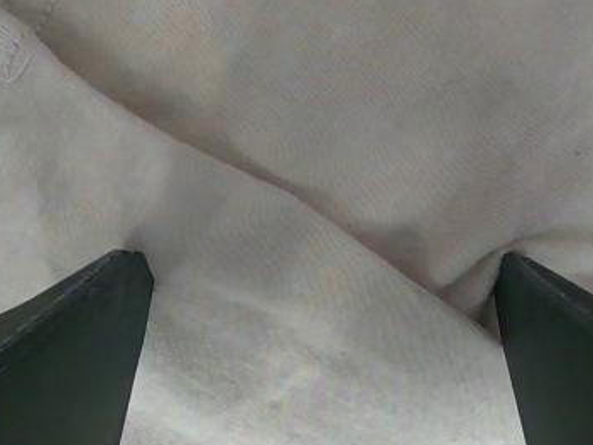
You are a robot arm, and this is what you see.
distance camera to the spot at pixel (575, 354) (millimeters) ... 101
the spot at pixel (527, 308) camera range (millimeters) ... 124
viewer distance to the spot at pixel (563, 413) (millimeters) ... 106
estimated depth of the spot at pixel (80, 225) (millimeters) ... 147
